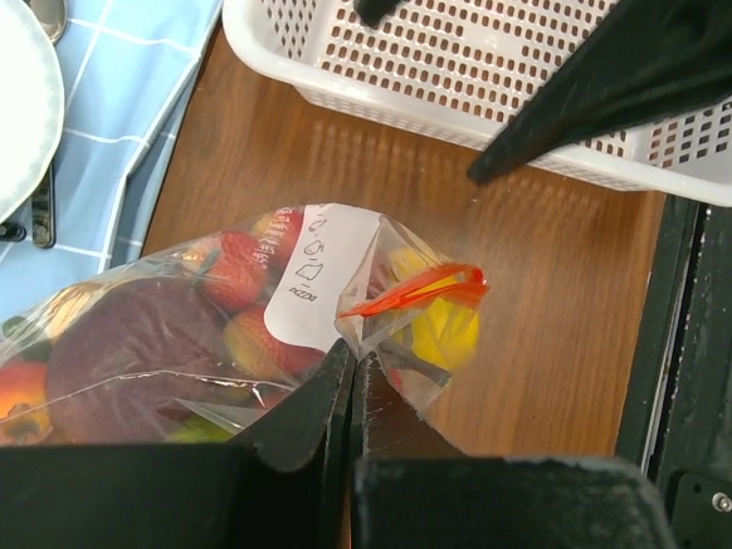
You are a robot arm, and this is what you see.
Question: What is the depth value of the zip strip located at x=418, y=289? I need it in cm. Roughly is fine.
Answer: 16 cm.

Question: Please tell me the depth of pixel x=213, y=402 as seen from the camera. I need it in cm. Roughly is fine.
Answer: 17 cm.

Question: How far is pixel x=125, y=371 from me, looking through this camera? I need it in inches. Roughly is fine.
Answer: 7 in.

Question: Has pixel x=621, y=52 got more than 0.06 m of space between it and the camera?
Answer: Yes

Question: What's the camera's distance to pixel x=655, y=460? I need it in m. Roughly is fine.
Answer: Maybe 0.37 m.

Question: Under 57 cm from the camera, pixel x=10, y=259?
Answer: Yes

